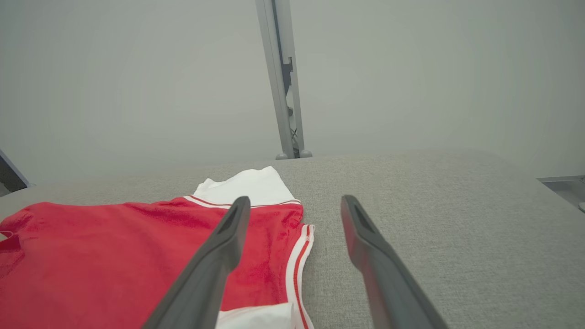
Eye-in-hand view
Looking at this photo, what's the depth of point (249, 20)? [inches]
20.4 in or so.
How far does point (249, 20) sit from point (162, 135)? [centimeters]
That's roughly 41.0 cm.
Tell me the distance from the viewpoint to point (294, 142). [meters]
The camera is 0.709 m from point (294, 142).
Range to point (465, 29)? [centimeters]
49.7 cm or so.
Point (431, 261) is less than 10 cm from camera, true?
no
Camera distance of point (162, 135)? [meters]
It's roughly 0.685 m from the lens.
